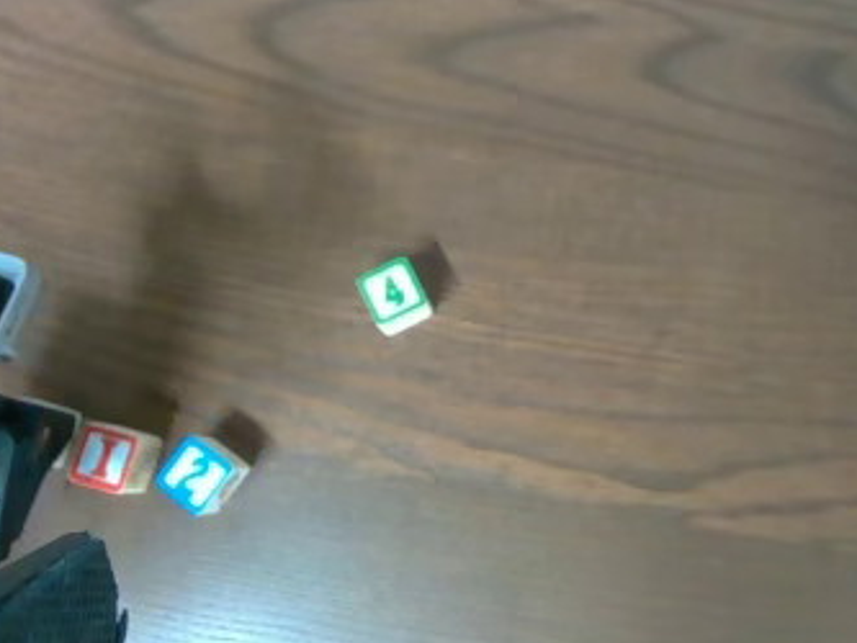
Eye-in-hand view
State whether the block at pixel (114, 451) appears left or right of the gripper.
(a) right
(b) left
b

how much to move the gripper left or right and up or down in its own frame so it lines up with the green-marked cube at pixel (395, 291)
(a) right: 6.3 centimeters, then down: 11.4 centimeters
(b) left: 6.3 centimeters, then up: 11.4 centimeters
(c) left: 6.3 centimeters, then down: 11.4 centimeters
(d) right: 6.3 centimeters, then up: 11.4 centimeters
c

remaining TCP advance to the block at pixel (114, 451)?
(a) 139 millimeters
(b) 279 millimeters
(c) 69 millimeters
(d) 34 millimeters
b

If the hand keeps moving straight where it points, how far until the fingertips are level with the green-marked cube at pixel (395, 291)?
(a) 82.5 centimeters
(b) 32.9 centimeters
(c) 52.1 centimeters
b

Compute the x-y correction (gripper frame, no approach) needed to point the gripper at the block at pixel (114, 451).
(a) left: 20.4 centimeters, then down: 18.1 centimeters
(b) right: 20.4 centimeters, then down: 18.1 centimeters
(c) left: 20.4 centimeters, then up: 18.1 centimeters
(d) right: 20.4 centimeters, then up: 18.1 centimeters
a

